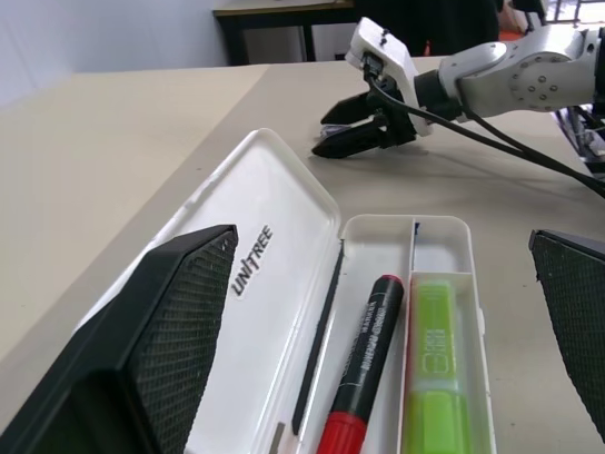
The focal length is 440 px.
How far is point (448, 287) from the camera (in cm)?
25.6
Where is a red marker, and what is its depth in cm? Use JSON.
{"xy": [345, 430], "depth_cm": 18.9}
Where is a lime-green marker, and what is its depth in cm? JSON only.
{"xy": [438, 443], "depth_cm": 18.1}
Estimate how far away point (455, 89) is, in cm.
38.1
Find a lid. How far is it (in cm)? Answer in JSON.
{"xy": [260, 190], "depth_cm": 27.3}
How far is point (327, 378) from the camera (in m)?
0.226
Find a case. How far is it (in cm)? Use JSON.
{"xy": [303, 279], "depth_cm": 27.6}
